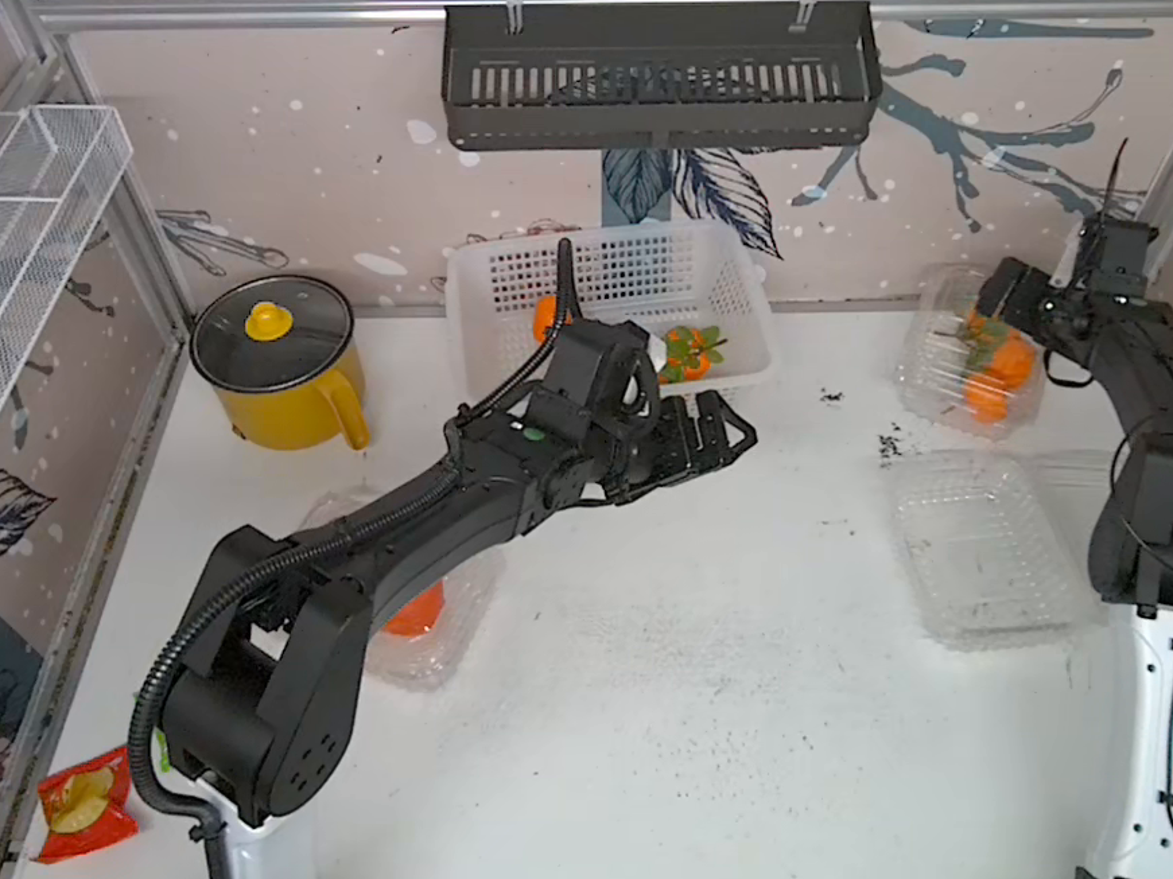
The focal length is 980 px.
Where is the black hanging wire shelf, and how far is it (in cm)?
(516, 76), 95.7 cm
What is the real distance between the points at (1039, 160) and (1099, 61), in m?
0.13
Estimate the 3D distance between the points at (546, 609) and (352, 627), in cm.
50.0
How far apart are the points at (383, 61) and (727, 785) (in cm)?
78.7
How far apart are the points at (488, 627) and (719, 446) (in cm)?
32.8
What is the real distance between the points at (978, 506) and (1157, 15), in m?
0.52
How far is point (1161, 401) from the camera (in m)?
0.76
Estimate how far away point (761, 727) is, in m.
0.89
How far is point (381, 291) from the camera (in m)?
1.26
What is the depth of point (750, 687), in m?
0.92
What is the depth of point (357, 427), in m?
1.05
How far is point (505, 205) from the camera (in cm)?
116.8
